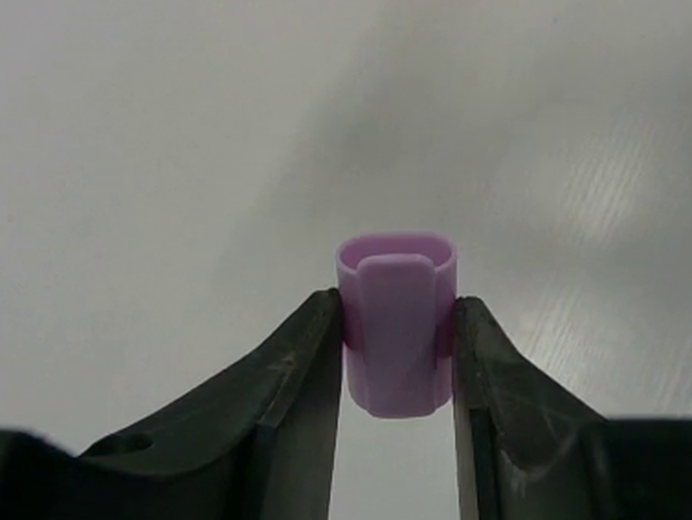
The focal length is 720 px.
From where the picture was taken, pixel (292, 199) is about 43.0 centimeters away.
Depth comparison of pixel (391, 212) and pixel (8, 120): the farther is pixel (8, 120).
Judging by eye, pixel (382, 434) is 36.3 centimeters from the camera.
In camera coordinates, pixel (186, 333) has a depth of 41.2 centimeters.
The distance between the lens and pixel (311, 175) is 43.3 centimeters.
Between pixel (28, 247) and pixel (8, 120), the distance is 10.4 centimeters.
The camera is separated from pixel (28, 247) by 46.2 centimeters.
